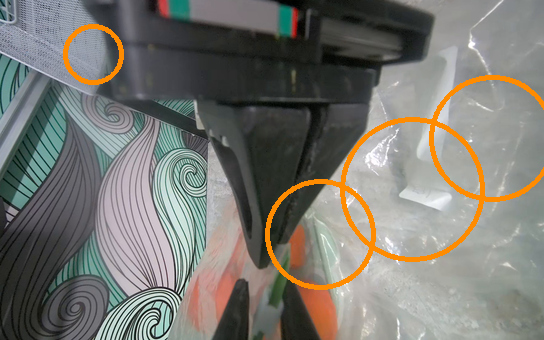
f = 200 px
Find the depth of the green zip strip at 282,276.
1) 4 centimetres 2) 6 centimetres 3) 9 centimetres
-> 3
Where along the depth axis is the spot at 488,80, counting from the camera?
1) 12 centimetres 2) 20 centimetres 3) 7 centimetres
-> 2
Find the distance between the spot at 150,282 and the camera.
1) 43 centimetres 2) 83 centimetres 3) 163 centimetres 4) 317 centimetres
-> 1
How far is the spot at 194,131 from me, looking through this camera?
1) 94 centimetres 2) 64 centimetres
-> 2
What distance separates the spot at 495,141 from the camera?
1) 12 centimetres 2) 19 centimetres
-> 2
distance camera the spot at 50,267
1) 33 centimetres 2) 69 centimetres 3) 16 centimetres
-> 1
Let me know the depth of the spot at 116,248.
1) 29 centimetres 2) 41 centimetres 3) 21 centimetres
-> 2
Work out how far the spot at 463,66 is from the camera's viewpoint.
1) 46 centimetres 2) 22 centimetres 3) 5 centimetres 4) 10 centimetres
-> 2
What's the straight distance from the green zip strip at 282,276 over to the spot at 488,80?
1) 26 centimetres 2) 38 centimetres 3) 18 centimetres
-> 1
